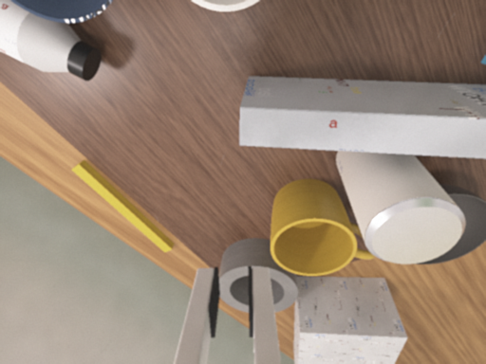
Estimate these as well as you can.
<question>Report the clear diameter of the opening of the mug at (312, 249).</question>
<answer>Approximately 81 millimeters.</answer>
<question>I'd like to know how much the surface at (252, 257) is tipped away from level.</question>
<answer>Approximately 90°.</answer>
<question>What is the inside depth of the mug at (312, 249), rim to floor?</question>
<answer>Approximately 70 millimeters.</answer>
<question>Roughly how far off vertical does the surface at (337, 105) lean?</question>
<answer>Approximately 0°.</answer>
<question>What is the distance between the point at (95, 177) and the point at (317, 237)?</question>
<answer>Approximately 287 millimeters.</answer>
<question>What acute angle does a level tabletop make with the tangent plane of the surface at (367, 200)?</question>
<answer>Approximately 90°.</answer>
